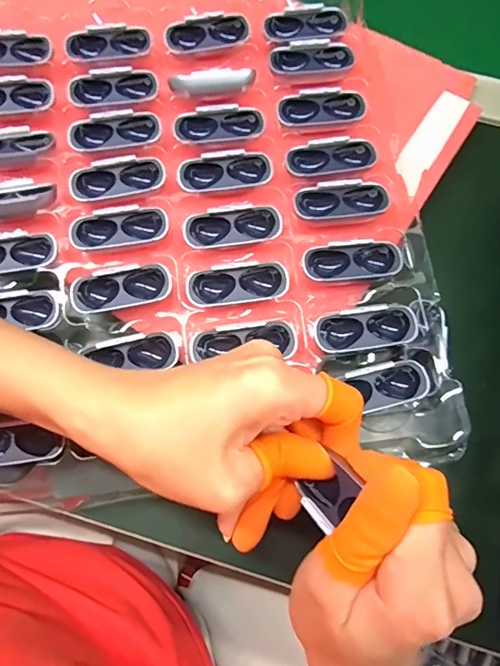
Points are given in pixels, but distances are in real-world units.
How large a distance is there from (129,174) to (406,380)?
0.216 metres

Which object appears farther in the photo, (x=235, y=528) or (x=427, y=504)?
(x=235, y=528)

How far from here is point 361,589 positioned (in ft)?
0.538

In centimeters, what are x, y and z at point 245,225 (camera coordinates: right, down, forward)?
(-0.3, -6.9, 29.5)

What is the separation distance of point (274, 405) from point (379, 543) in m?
0.059

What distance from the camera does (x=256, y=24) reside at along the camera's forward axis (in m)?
0.328

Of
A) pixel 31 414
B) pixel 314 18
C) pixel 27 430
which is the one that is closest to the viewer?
pixel 31 414

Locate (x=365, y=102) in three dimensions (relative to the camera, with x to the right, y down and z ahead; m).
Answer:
(0.078, -0.156, 0.315)

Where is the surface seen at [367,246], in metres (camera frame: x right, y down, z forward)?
(0.072, -0.053, 0.285)

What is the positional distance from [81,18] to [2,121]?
0.095 meters

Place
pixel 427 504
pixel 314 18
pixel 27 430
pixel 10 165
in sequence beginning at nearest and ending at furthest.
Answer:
pixel 427 504 < pixel 27 430 < pixel 10 165 < pixel 314 18

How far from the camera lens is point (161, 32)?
328mm

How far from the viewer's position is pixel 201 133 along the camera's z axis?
0.314 m

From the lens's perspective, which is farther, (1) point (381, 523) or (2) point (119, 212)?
(2) point (119, 212)

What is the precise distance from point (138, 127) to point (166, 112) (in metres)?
0.022

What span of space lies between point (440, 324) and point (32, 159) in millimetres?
278

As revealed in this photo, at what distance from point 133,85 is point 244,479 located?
28.1 cm

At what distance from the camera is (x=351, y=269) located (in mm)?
286

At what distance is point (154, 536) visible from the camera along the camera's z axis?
0.278 metres

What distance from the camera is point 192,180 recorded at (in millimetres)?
304

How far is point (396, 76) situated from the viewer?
1.081 ft

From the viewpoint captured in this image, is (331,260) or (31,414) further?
(331,260)

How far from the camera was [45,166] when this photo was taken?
0.991 feet
